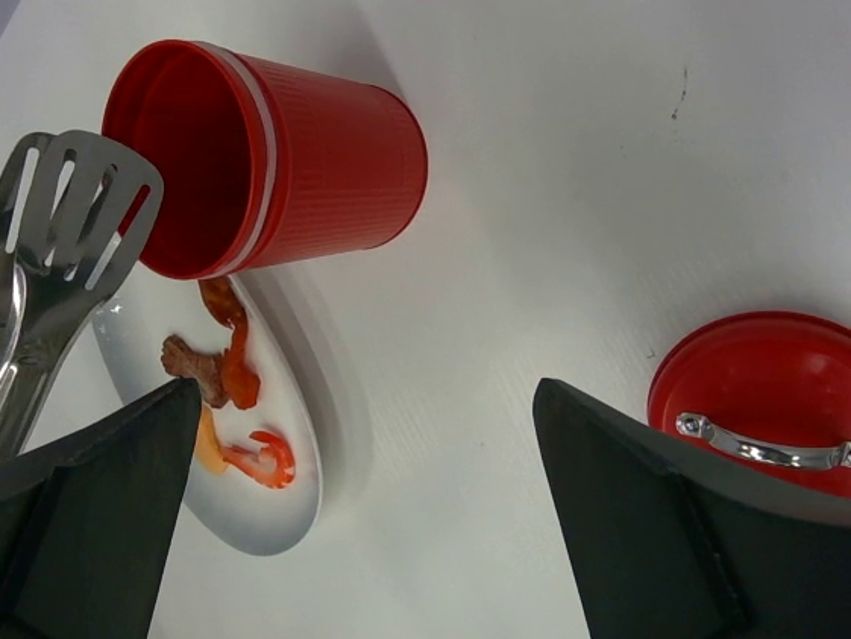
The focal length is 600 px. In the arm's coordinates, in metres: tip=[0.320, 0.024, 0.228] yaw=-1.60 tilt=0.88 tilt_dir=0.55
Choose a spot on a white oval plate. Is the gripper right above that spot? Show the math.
White oval plate: pixel (263, 521)
Spot straight below the gripper: (583, 293)
Gap right in the image: about -0.234 m
Gap up in the image: about -0.198 m
Image right, in the arm's axes = (cos(yaw), sin(yaw)) = (cos(-1.60), sin(-1.60)) = (-0.029, -1.000)
Image up, in the arm's axes = (-sin(yaw), cos(yaw)) = (1.000, -0.029)
Move = gap right * image right + gap up * image up = -0.234 * (-0.029, -1.000) + (-0.198) * (1.000, -0.029) = (-0.191, 0.240) m
Target = tip + move = (0.320, 0.024) + (-0.191, 0.240) = (0.129, 0.264) m
Distance to move = sqrt((-0.191)^2 + 0.240^2) = 0.307 m
Lined up (within 0.02 m)? 0.307 >= 0.02, so no
